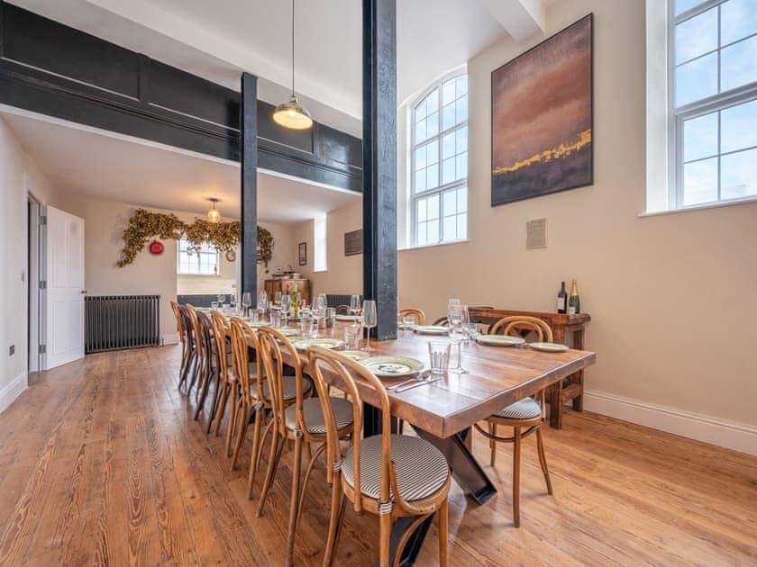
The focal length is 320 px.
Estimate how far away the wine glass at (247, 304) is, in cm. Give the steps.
Edge pixels: (246, 291), (246, 316)
Actual span ≈ 23.6 cm
Span in pixels = 316 − 291 = 25 px
Depth = focal length × actual span / span in pixels = 320 × 23.6 / 25 = 302.1 cm
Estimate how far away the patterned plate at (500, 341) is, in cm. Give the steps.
Edge pixels: (475, 339), (525, 342)
Actual span ≈ 26.8 cm
Span in pixels = √((525 − 475)² + (342 − 339)²) = 50 px
Depth = focal length × actual span / span in pixels = 320 × 26.8 / 50 = 171.5 cm
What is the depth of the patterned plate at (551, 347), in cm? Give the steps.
Edge pixels: (529, 345), (569, 349)
Actual span ≈ 19.8 cm
Span in pixels = √((569 − 529)² + (349 − 345)²) = 40 px
Depth = focal length × actual span / span in pixels = 320 × 19.8 / 40 = 158.4 cm
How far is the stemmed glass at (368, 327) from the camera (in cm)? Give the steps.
Edge pixels: (369, 299), (369, 349)
Actual span ≈ 26.3 cm
Span in pixels = 349 − 299 = 50 px
Depth = focal length × actual span / span in pixels = 320 × 26.3 / 50 = 168.3 cm
